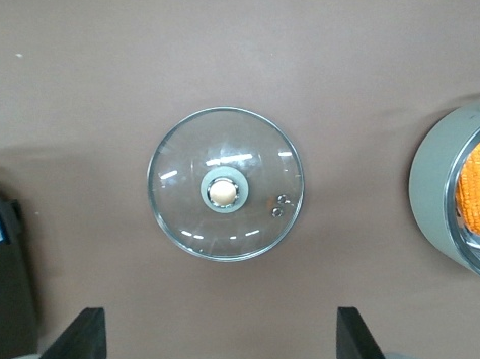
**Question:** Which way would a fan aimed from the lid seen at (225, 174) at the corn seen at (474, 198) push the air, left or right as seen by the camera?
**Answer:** right

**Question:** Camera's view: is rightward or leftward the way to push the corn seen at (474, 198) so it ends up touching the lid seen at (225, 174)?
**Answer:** leftward

